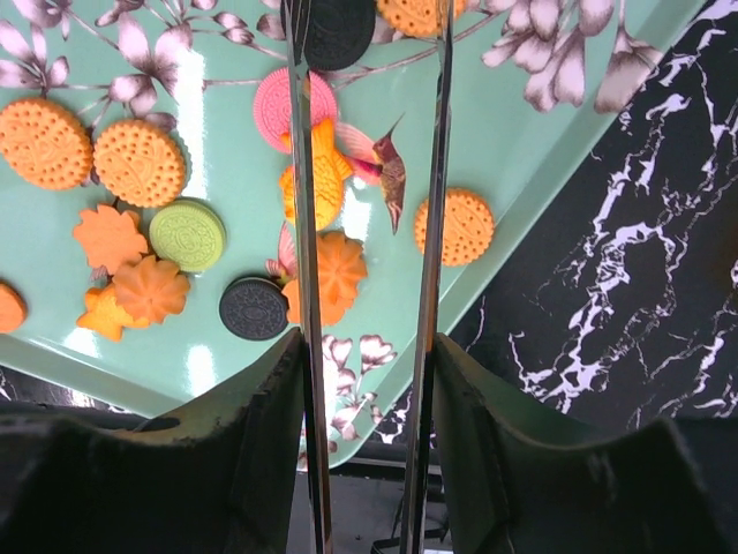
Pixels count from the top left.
the round black cookie at column 251, row 308 width estimate: 44 mm.
true distance the mint-green tray at column 516, row 152 to the round black cookie at column 251, row 308: 186 mm.
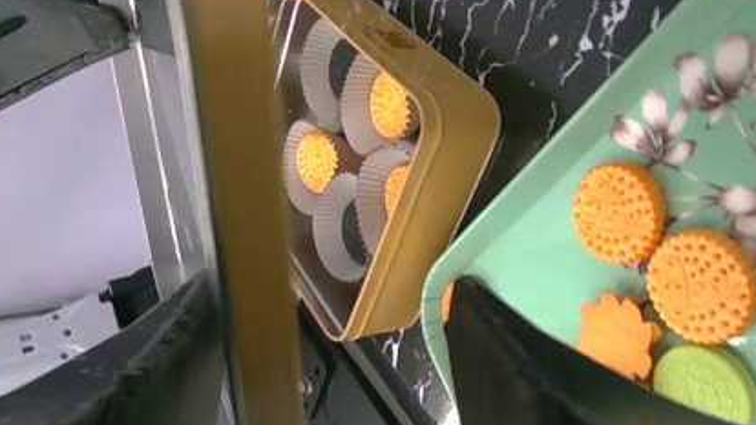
the orange cookie at column 703, row 281 width estimate: 47 mm.
